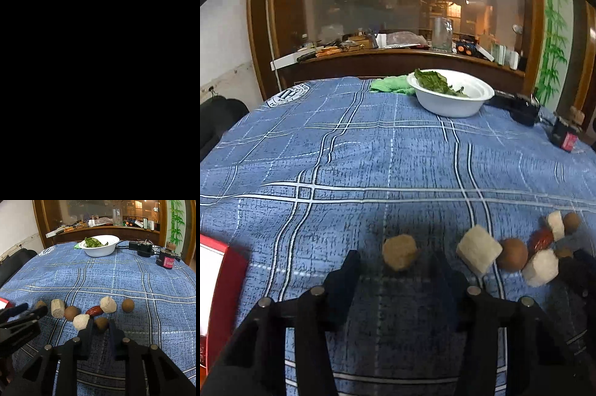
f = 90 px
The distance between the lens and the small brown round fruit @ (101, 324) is 11.9 cm.
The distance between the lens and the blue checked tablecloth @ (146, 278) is 19.4 cm.
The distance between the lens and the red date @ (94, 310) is 14.3 cm.
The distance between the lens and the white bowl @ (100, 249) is 26.8 cm.
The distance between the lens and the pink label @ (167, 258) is 20.5 cm.
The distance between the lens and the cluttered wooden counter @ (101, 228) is 55.0 cm.
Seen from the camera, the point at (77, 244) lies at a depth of 43.3 cm.
